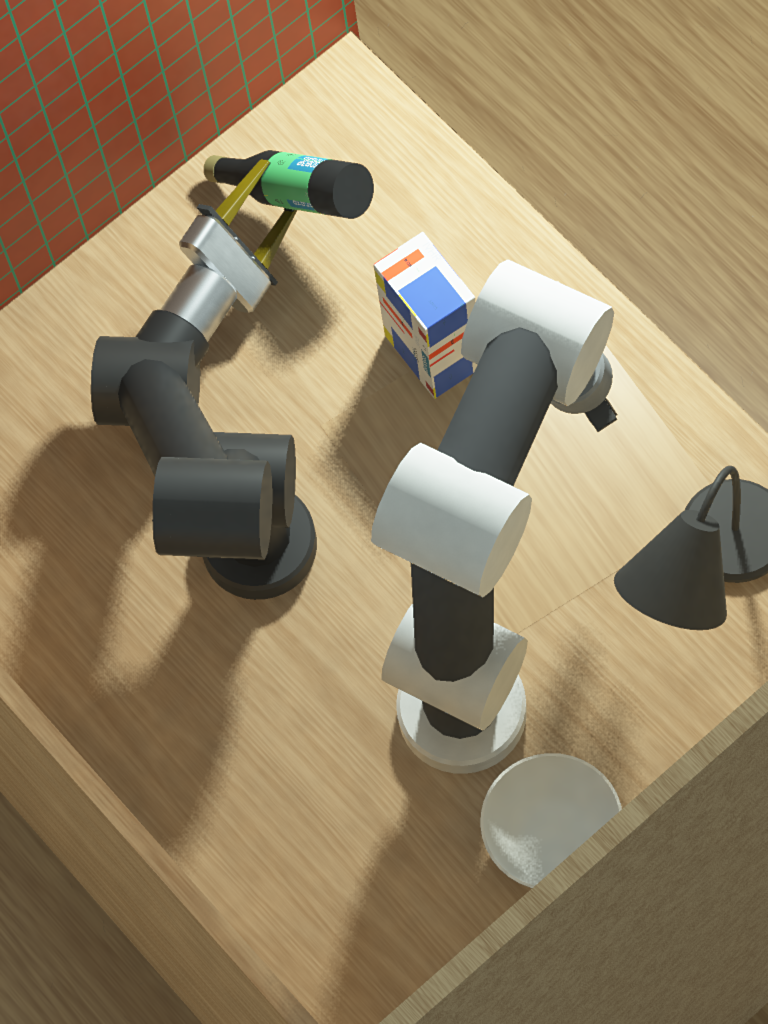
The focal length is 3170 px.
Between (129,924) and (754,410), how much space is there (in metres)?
1.09

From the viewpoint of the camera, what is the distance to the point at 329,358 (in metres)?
3.48

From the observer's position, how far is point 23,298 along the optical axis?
11.600 ft

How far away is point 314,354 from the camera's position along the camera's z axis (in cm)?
348.5

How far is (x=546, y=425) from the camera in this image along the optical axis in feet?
11.27

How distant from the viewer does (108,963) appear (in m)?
3.95

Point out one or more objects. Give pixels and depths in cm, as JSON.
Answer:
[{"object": "box", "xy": [425, 313], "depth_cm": 329.8}, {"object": "bowl", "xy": [544, 813], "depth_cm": 326.7}]

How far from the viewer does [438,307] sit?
129.90 inches

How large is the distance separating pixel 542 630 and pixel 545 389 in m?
0.46

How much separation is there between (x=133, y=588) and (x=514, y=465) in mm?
644

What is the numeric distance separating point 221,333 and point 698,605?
694 mm

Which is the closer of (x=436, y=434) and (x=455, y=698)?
(x=455, y=698)

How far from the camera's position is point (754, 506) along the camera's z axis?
3.36 m

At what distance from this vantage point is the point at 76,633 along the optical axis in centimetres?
338.1

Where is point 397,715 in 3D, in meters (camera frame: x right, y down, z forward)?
(0.014, 0.211, 3.288)

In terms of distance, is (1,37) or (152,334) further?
(152,334)

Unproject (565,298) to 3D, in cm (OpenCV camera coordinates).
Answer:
(17.1, -20.1, 298.0)
